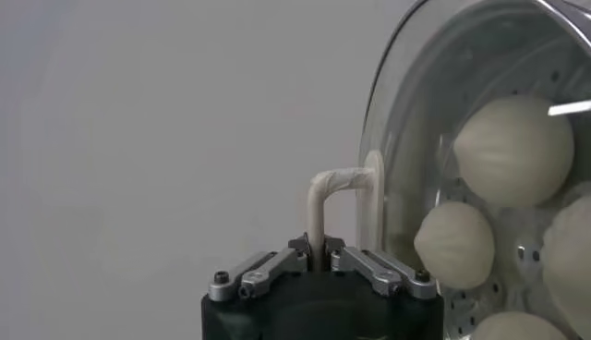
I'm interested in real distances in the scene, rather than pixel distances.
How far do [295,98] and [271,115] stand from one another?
0.051 m

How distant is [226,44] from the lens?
20.62 inches

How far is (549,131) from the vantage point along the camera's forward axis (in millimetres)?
232

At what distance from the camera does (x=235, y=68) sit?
1.710 feet

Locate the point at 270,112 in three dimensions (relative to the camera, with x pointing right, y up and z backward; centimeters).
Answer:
(-4.3, 10.6, -51.7)

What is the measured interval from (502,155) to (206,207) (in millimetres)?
420

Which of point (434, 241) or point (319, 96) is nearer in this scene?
point (434, 241)

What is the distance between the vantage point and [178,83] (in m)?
0.517

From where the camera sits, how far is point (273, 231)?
50.3cm

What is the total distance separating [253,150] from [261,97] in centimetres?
9.1

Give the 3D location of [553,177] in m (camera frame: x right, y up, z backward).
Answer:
(0.187, -0.002, -0.219)

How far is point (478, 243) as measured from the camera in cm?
25.0

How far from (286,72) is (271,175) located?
0.178 m

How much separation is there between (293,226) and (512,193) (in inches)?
13.35

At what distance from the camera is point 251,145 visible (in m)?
0.512

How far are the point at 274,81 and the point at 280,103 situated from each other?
0.131 feet

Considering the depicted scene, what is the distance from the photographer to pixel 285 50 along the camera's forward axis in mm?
525

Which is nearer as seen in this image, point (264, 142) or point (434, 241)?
point (434, 241)

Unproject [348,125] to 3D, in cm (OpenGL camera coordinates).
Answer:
(9.0, 8.5, -51.8)

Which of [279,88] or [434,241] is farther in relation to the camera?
[279,88]

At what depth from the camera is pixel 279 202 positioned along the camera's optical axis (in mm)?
506
